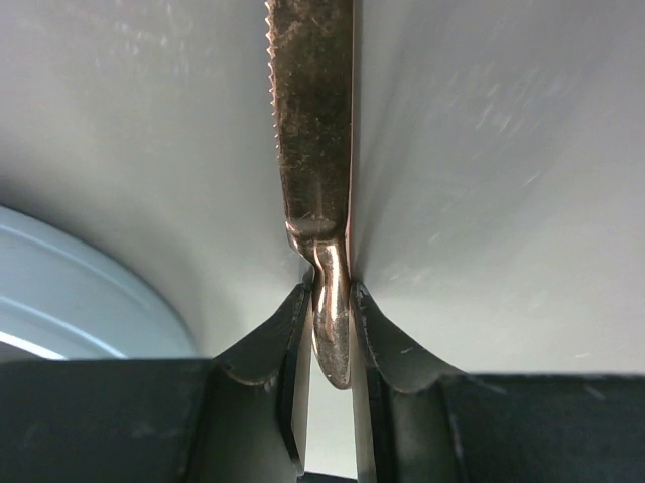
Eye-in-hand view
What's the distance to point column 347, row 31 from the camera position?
8.2 cm
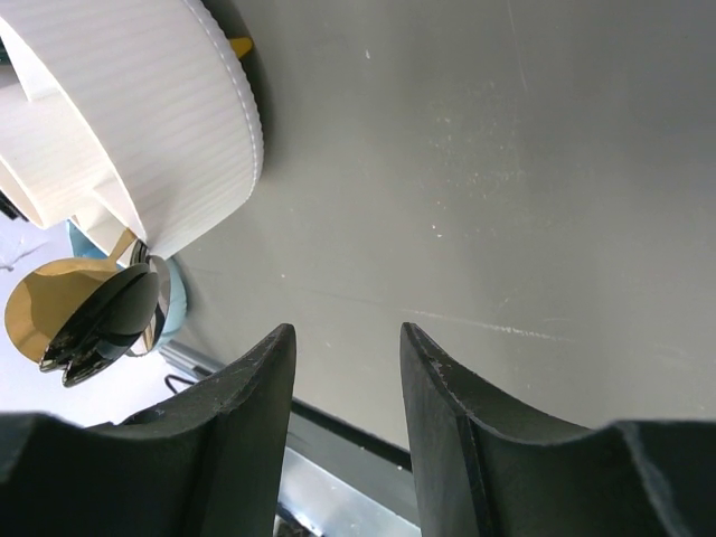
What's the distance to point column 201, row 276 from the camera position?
47.9 cm
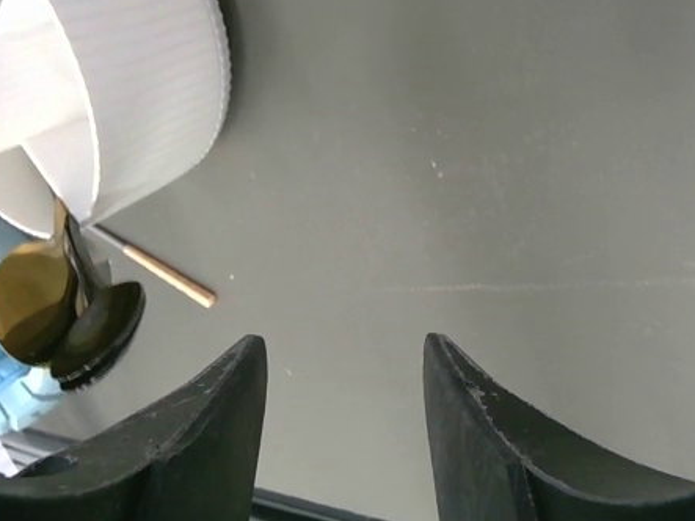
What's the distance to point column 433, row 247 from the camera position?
28.4 cm
